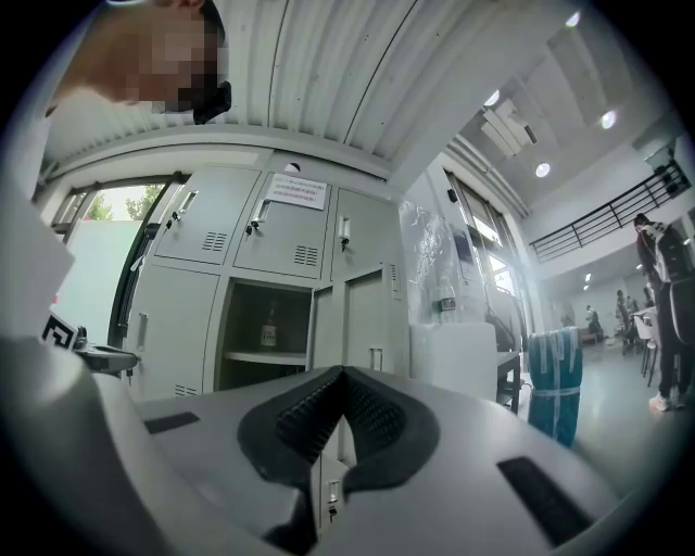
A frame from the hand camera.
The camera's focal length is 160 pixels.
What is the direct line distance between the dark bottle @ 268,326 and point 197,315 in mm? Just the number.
263
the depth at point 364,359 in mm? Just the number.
293
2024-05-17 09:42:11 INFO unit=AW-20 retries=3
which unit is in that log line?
the unit is AW-20.
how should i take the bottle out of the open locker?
grip it gently and keep it upright
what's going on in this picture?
it's a fisheye view of an indoor space with grey metal lockers, one of them open, plus a few people around and a black gripper at the bottom.
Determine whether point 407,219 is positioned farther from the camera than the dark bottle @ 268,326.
yes
